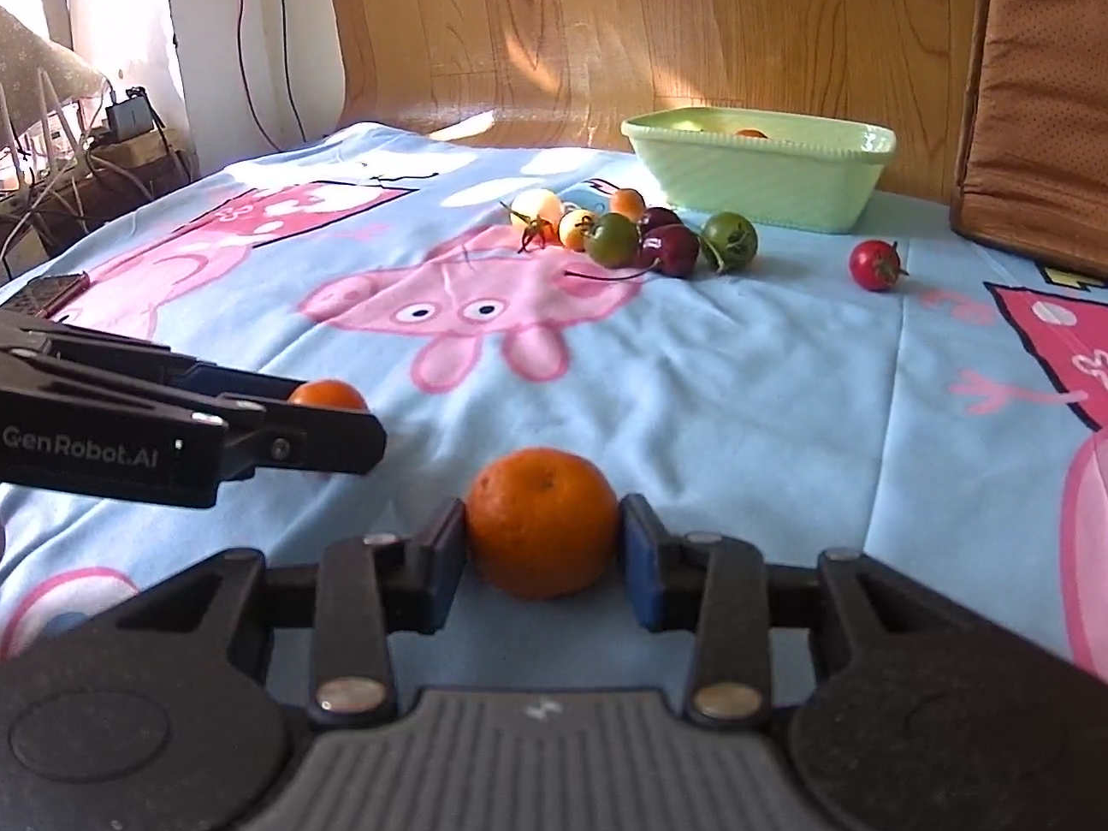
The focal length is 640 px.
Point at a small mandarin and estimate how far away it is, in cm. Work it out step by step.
Location: (542, 522)
Edge pixels: (535, 446), (551, 598)
Apparent size = sqrt((551 - 535)^2 + (598 - 446)^2) = 153 px
True size: about 3.4 cm
Distance from the camera = focal length * true size / apparent size = 640 * 3.4 / 153 = 14.2 cm
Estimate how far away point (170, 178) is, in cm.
70.2
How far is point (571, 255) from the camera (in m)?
0.33
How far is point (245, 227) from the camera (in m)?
0.45
